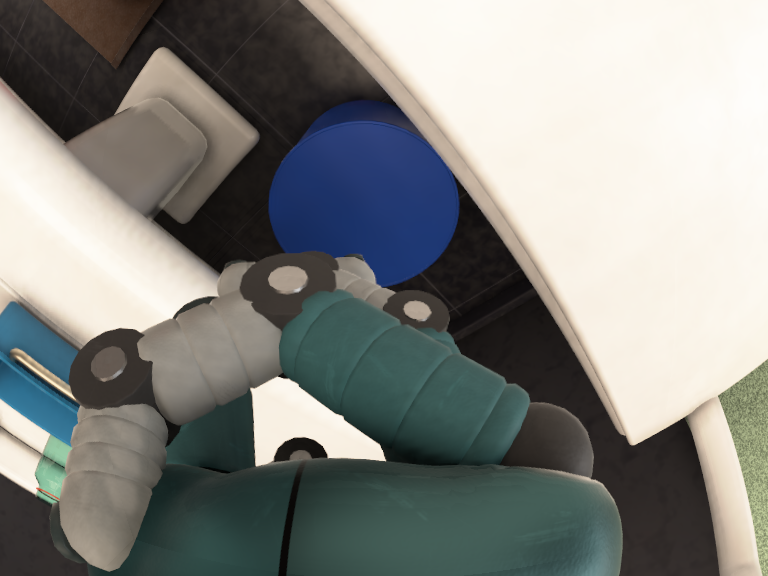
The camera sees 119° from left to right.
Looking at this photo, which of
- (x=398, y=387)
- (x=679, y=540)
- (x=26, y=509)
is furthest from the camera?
(x=26, y=509)

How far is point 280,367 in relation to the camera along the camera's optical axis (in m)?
0.061

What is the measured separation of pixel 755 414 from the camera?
0.508m

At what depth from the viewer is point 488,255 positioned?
4.318ft

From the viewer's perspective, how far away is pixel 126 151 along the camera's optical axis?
623 millimetres

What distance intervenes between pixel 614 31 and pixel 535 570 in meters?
0.238

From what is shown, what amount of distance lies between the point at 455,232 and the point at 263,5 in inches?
37.10

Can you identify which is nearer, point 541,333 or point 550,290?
point 550,290

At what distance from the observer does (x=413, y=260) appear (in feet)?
3.052

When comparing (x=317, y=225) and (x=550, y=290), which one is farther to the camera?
(x=317, y=225)

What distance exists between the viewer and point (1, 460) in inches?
17.46

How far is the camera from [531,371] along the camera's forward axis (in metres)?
1.173

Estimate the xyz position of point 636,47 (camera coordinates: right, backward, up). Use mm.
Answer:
(147, -149, 140)

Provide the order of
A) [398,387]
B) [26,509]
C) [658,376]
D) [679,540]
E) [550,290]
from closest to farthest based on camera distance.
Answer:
1. [398,387]
2. [550,290]
3. [658,376]
4. [679,540]
5. [26,509]

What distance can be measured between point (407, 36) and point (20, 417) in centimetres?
81.7

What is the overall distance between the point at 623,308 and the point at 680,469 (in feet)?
2.595

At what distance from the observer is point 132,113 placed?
2.254 ft

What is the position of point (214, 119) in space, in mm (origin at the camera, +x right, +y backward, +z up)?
(-481, -903, 478)

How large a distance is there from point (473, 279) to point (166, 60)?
4.193 feet

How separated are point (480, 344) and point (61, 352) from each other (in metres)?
1.343

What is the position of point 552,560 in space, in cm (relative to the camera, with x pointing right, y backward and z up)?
(1.7, -2.8, -2.7)

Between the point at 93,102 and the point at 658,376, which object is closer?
the point at 658,376

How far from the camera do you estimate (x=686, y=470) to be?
638 millimetres
